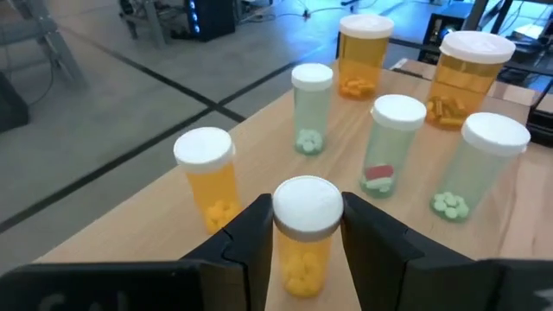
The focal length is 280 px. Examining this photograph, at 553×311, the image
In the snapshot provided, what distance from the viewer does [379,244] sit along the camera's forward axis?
2.79 inches

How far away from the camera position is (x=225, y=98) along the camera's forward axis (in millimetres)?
2065

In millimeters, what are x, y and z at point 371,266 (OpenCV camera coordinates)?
(25, 30, 76)

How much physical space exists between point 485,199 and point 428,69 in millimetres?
551

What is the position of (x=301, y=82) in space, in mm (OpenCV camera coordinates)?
(13, -47, 174)

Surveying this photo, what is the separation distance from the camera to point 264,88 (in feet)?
7.09

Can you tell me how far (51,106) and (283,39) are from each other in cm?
211.8

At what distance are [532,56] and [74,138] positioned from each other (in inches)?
134.02

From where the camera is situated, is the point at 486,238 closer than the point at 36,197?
Yes

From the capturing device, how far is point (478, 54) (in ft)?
0.62

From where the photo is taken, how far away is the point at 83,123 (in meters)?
1.86

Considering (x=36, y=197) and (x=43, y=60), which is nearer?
(x=36, y=197)

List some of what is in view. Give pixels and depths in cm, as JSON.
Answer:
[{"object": "cap", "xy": [308, 207], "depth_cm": 8.7}, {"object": "small orange medicine bottle", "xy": [304, 238], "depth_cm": 8.5}]

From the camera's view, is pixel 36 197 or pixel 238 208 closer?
pixel 238 208

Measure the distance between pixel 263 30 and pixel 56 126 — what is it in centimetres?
220.6

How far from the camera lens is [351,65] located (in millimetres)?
252

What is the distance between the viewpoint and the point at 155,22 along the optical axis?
2680mm

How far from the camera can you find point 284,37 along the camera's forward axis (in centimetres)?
295.9
